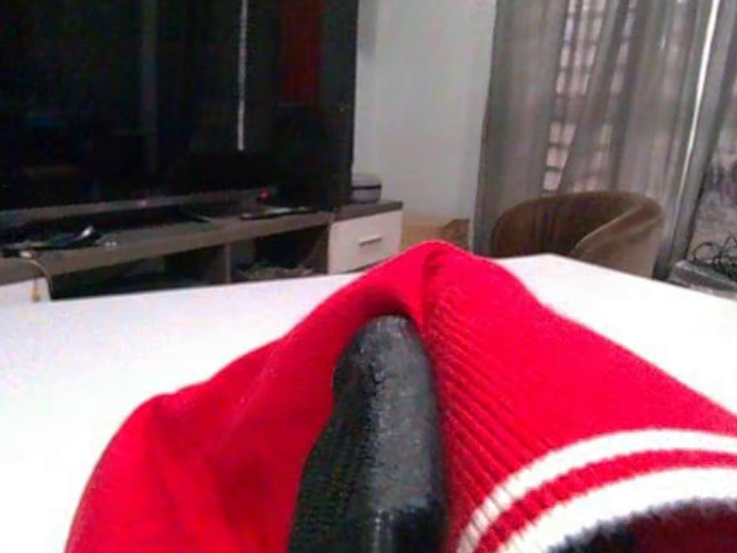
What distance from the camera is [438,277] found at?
3.58 inches

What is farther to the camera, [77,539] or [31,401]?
[31,401]

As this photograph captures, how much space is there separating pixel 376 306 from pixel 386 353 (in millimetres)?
18

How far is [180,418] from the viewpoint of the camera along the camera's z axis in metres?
0.13

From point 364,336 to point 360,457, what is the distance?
0.02 metres

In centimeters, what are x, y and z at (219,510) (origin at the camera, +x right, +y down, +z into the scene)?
(-2.9, 4.6, 11.4)

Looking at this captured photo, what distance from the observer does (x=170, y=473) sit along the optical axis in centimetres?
11.9

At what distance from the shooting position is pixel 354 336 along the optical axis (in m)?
0.08

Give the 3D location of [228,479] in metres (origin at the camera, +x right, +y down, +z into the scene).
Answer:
(-0.027, 0.039, 0.113)

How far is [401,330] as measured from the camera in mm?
78

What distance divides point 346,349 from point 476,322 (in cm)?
1.8

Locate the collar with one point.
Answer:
(565, 460)

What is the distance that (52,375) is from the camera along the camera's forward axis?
0.45 m

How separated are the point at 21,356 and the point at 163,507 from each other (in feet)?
1.45

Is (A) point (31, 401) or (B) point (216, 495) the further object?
(A) point (31, 401)

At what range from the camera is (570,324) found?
0.08m

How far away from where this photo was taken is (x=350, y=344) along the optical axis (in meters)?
0.08
